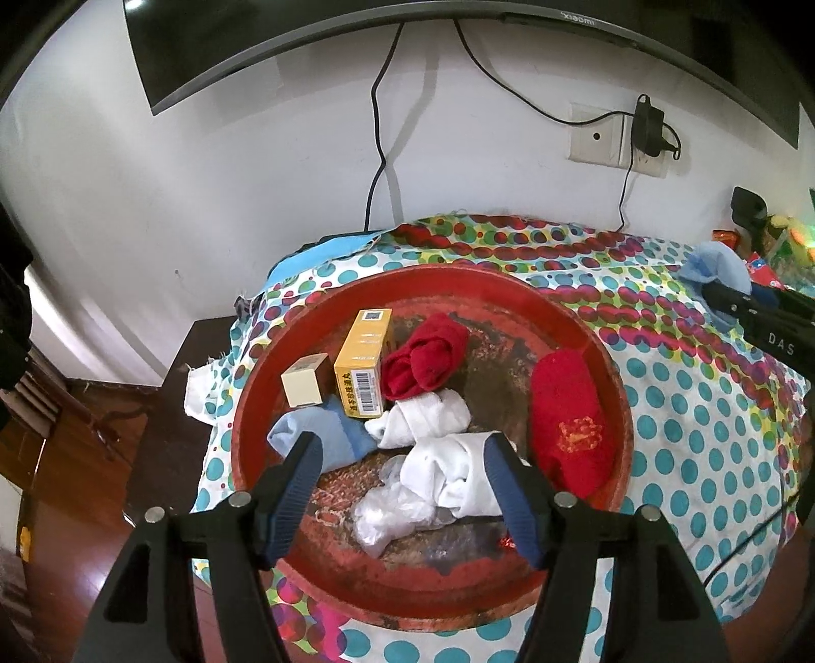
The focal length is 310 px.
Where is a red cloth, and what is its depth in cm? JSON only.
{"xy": [431, 355], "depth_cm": 19.8}
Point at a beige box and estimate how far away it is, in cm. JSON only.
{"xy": [306, 383], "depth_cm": 23.5}
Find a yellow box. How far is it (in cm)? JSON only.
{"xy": [357, 362], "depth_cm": 21.6}
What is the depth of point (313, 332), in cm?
32.2
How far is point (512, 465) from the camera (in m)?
0.09
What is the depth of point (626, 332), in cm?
28.3
